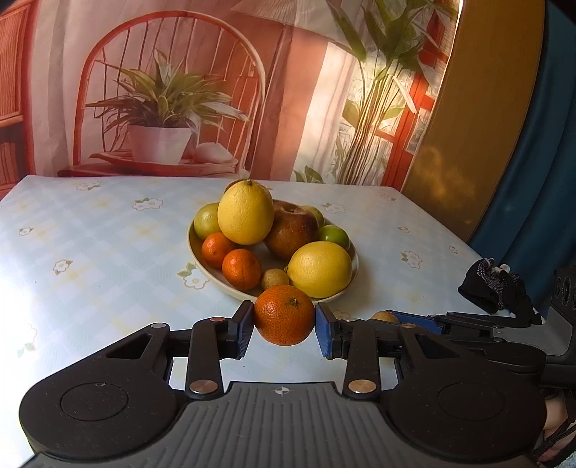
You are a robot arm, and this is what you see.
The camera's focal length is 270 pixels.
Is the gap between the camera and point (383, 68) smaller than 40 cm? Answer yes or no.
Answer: No
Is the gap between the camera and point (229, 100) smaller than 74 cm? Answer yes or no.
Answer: Yes
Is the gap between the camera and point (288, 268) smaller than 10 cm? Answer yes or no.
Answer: No
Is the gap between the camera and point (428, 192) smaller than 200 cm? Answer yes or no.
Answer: Yes
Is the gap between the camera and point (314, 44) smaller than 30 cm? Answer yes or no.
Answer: No
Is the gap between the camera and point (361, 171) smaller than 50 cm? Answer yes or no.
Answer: No
